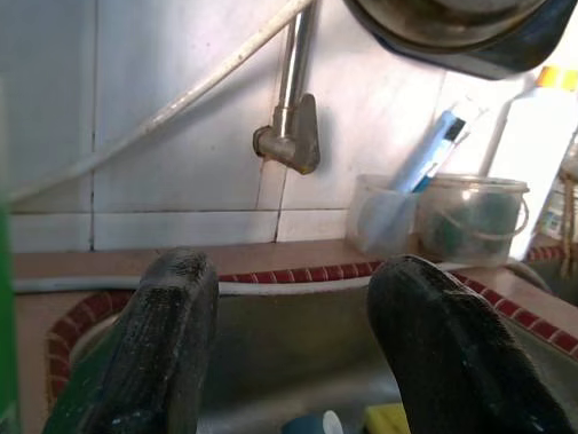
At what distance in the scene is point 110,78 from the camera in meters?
0.367

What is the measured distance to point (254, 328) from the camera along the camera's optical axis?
16.43 inches

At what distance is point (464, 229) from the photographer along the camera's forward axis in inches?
19.82

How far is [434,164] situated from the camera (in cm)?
49.0

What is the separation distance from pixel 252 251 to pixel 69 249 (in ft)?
0.575

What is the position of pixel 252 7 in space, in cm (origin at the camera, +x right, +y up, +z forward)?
(-3.2, 18.2, 40.7)

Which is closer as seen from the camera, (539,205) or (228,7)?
(228,7)

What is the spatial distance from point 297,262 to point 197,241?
4.09 inches

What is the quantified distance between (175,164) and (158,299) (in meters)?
0.364

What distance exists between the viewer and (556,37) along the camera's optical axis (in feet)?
1.813

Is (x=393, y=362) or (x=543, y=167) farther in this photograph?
(x=543, y=167)

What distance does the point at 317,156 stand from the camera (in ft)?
1.354

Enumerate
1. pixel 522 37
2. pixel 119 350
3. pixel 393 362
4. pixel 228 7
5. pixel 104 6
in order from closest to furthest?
pixel 119 350 < pixel 393 362 < pixel 104 6 < pixel 228 7 < pixel 522 37

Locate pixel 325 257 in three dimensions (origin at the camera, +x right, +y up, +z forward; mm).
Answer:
(39, -44, 500)

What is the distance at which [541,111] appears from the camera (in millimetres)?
550

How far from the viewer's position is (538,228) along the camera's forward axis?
59.0cm

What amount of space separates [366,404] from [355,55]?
0.369 meters

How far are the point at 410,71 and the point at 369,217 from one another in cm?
17.0

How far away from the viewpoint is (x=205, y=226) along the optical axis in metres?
0.460

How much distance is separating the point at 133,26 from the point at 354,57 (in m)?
0.223

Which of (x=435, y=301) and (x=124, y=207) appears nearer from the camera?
(x=435, y=301)

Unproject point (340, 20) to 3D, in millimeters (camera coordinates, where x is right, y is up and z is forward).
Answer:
(49, 190, 457)

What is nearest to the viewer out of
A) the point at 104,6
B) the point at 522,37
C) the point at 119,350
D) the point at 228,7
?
the point at 119,350
